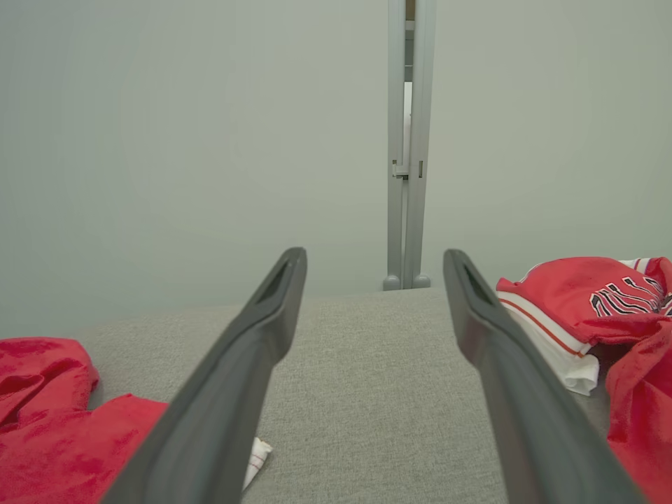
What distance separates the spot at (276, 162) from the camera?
Around 68 cm
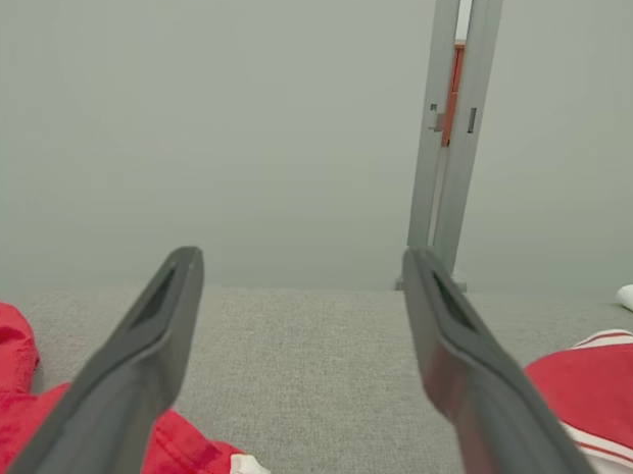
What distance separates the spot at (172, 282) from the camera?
Around 9 cm
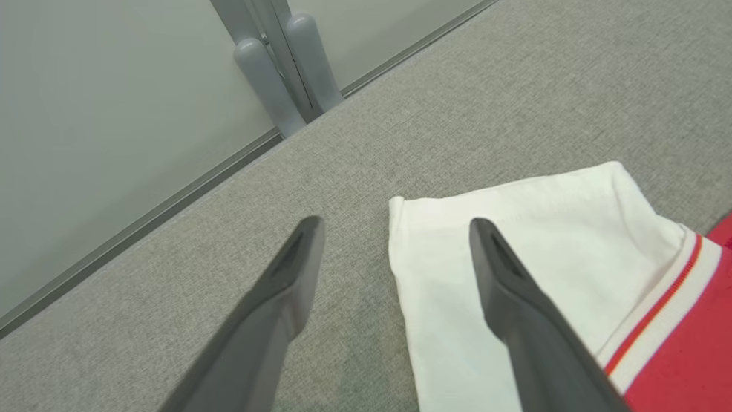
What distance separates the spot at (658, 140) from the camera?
Around 19 cm
